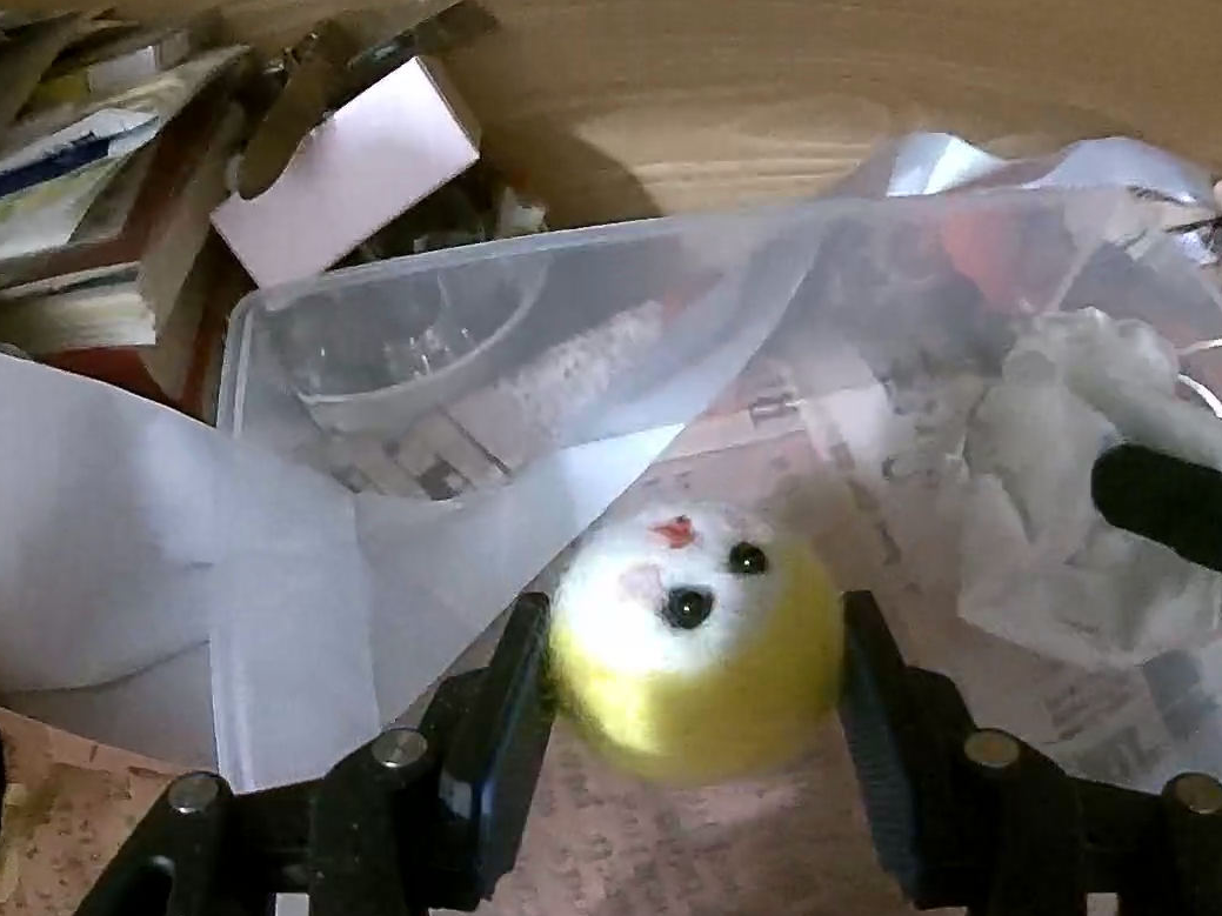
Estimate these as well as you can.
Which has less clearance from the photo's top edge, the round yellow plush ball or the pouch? The pouch.
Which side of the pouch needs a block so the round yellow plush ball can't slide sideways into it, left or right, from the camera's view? Left.
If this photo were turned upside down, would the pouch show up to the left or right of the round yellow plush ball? Left.
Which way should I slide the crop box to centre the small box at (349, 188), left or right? Left.
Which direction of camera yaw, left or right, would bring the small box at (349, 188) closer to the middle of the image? Left.
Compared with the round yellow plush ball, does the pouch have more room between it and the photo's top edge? No.
